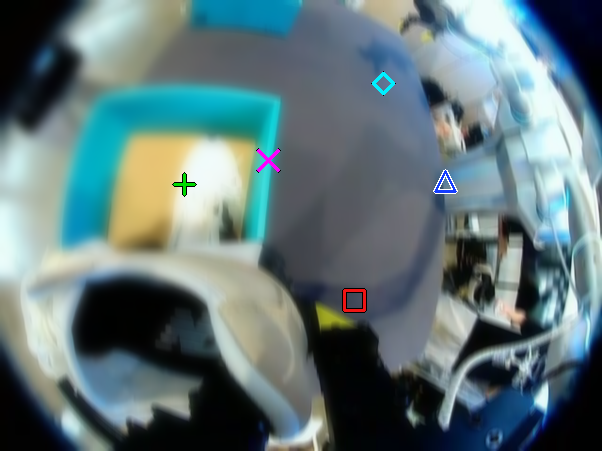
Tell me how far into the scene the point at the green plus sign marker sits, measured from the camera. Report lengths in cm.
Approximately 23.5cm.
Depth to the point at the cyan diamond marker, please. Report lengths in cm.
Approximately 50.0cm.
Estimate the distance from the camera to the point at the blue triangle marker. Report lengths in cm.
Approximately 81.0cm.
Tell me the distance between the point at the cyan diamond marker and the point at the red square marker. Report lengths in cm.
Approximately 69.0cm.
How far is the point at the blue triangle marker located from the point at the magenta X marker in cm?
Approximately 100.6cm.
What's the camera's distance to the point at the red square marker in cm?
Approximately 42.4cm.
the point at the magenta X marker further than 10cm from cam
Yes.
